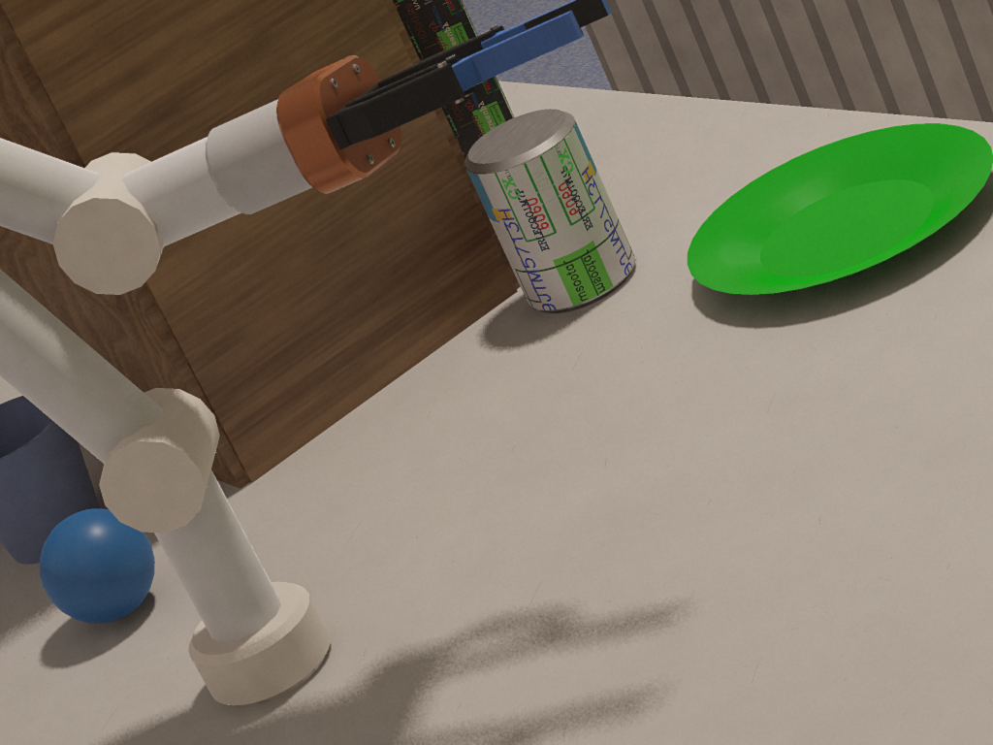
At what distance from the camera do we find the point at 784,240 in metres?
1.70

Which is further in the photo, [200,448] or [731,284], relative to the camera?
[731,284]

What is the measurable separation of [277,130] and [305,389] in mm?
385

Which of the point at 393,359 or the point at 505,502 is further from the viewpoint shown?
the point at 393,359

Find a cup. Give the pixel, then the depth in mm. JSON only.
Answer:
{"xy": [37, 479], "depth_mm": 1719}

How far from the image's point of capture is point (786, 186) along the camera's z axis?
5.738ft

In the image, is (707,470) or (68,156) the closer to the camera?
(707,470)

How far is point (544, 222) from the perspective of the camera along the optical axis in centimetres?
171.9

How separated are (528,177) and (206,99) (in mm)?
202

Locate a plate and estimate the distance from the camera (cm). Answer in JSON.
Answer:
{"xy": [840, 209], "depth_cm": 171.0}

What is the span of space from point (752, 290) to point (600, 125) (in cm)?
40.7

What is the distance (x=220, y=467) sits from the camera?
1.73 meters

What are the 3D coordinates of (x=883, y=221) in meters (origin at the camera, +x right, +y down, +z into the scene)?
(0.231, -0.090, 1.670)

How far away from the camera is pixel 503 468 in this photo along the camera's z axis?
1603mm

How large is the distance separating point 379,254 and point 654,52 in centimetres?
73.4

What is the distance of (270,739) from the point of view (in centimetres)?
144.5

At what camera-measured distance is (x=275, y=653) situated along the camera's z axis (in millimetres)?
1467

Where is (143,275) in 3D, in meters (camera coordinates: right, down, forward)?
(-0.179, -0.049, 1.417)

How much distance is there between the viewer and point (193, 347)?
5.537ft
